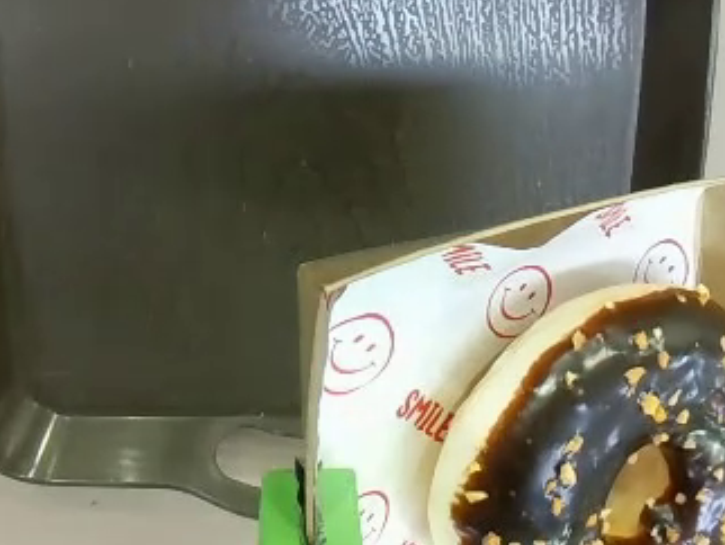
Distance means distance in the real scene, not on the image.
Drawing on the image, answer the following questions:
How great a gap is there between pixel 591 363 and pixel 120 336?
22.3 centimetres

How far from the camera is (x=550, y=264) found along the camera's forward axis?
6.56 inches

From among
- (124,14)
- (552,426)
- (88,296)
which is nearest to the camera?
(552,426)

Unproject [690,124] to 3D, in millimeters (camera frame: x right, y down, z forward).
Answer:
(126, -56, 294)

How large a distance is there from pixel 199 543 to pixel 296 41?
9.00 inches

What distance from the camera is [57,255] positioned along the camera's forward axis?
0.30 meters

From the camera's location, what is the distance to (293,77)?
293 mm

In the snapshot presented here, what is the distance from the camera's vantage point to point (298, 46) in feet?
0.95

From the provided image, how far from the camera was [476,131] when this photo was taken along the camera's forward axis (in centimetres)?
30.8

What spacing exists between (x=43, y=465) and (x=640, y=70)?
0.29 meters

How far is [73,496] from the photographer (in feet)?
1.13

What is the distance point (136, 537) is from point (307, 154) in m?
0.20

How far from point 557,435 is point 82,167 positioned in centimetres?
21.7

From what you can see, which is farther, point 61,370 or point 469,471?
point 61,370

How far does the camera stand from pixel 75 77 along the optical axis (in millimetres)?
283

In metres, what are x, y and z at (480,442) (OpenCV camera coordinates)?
(0.023, 0.032, 0.152)

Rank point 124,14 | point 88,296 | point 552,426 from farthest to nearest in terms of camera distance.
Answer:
point 88,296 → point 124,14 → point 552,426

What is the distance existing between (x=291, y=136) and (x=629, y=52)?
0.14 metres

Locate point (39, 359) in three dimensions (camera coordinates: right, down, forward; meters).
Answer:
(-0.134, 0.036, 0.319)

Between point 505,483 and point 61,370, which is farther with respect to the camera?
point 61,370

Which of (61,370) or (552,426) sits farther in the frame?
(61,370)

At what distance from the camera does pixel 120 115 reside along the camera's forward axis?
290mm

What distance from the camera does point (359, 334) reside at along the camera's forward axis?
5.91 inches
